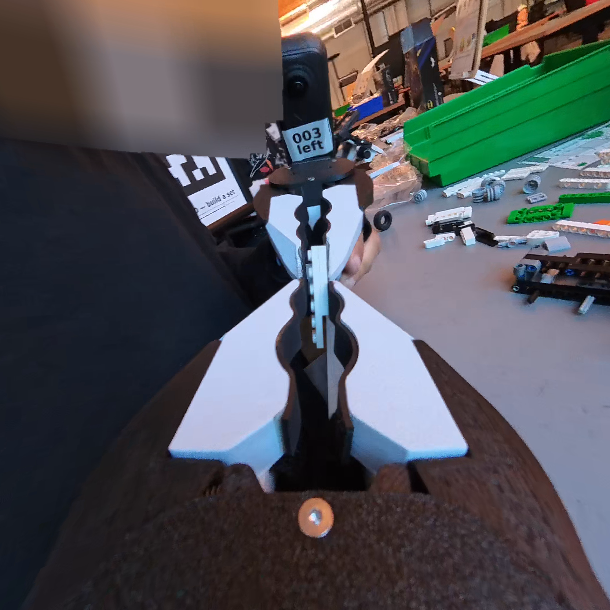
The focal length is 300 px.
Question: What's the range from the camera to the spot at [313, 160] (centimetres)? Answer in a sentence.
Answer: The spot at [313, 160] appears at a camera distance of 26.7 centimetres.

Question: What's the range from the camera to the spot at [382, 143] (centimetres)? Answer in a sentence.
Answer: The spot at [382, 143] appears at a camera distance of 128.1 centimetres.

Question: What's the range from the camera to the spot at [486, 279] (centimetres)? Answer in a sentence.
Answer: The spot at [486, 279] appears at a camera distance of 27.3 centimetres.

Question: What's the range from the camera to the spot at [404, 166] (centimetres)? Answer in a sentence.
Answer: The spot at [404, 166] appears at a camera distance of 54.4 centimetres.

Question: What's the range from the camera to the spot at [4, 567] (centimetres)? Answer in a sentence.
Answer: The spot at [4, 567] appears at a camera distance of 12.6 centimetres.

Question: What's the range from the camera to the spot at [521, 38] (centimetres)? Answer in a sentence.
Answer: The spot at [521, 38] appears at a camera distance of 266.8 centimetres.

